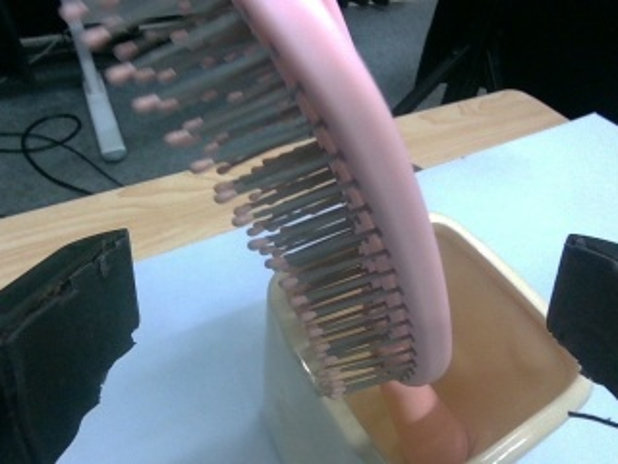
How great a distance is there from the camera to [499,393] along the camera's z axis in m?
0.163

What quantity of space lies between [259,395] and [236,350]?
0.093ft

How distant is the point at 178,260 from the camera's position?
10.73 inches

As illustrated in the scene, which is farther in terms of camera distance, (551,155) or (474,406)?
(551,155)

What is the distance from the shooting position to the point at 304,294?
0.255 feet

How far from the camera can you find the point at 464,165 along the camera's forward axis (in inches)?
14.73

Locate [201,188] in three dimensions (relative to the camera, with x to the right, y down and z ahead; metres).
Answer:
(-0.089, -0.036, 0.347)

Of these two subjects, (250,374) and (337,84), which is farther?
(250,374)

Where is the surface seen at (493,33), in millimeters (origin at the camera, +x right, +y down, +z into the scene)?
(513, -552, 1168)

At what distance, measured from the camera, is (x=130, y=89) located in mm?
1530

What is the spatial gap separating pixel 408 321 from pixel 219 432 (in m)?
0.167

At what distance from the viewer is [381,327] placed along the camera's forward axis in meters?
0.078

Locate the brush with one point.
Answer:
[346,194]

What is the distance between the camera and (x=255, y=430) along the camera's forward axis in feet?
0.679

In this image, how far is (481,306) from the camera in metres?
0.161

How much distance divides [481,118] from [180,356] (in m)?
0.400

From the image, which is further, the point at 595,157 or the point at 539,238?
the point at 595,157

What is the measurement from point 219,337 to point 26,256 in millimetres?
158
